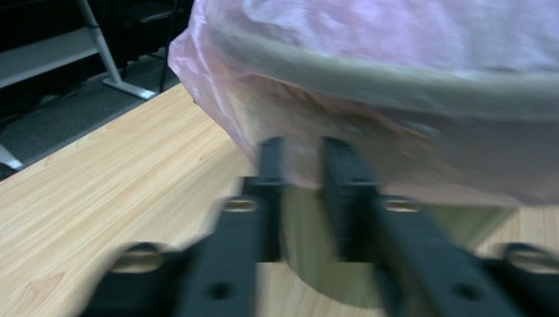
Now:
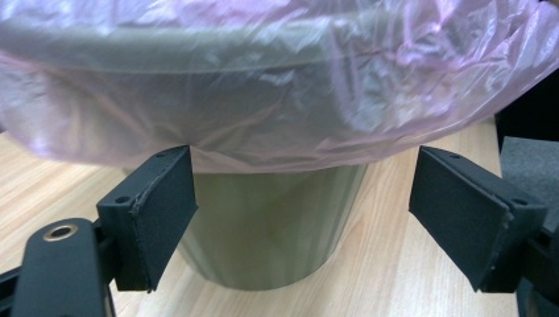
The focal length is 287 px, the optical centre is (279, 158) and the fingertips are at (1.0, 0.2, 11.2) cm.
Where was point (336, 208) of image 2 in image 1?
[482, 237]
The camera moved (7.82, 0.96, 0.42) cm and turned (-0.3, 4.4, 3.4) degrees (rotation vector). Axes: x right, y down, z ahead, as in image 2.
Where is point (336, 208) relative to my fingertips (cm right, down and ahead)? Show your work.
In image 1: (482, 237)
Lens distortion: small
With the camera's turn undone = (482, 237) rotated by (0.3, -4.4, -3.4) degrees = (454, 221)
Parallax in x = 454 - 336 = 118 px
Pixels from centre = 454 - 279 = 175 px
Depth = (focal length * move right - pixels from centre * move ahead) / parallax = (287 * 7.82 - 175 * 0.42) / 118 = (2244.34 - 73.5) / 118 = 2170.84 / 118 = 18.4 cm
Right of the camera = (x - centre x) * depth / focal length = (336 - 279) * 18.4 / 287 = 3.7 cm
Down from the camera = (y - centre y) * depth / focal length = (208 - 158) * 18.4 / 287 = 3.2 cm
From the fingertips = (right, down, depth) - fingertips = (3.7, 3.2, 18.4) - (1.0, 0.2, 11.2) = (2.7, 3.0, 7.2) cm
Between the fingers? no
